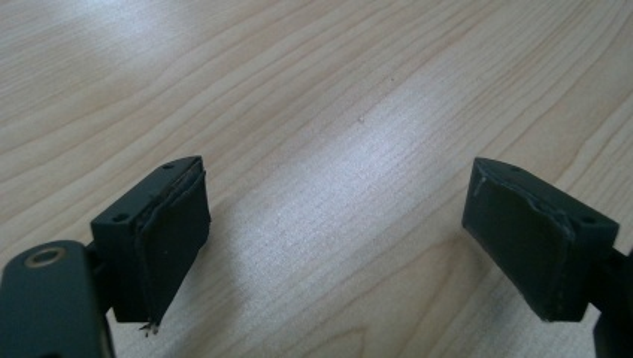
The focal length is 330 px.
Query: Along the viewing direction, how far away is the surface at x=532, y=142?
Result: 4.8 inches
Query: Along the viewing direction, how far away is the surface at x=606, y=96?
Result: 5.2 inches
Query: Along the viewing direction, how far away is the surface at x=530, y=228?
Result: 2.8 inches
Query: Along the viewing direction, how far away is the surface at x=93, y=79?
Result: 5.3 inches
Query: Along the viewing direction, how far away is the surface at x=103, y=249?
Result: 2.5 inches
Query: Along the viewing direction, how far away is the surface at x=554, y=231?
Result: 2.5 inches
